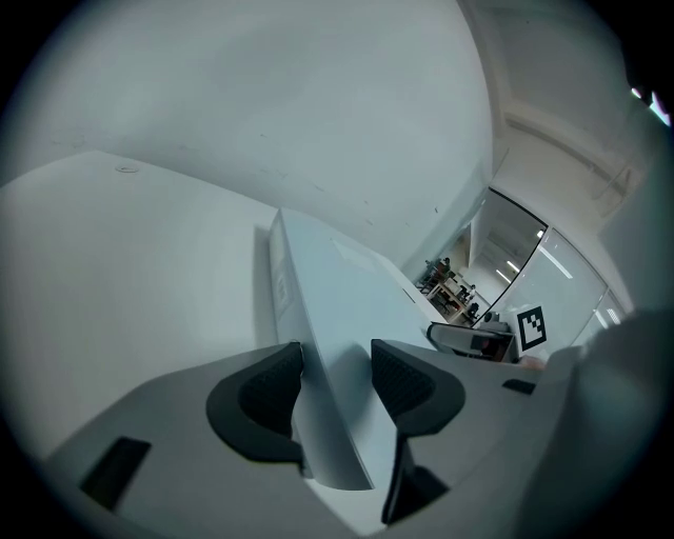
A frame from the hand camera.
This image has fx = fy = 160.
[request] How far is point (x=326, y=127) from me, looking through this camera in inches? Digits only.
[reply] 18.3
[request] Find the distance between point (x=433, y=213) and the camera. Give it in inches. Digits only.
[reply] 45.0
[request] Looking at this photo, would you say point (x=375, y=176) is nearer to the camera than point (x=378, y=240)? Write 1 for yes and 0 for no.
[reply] 1
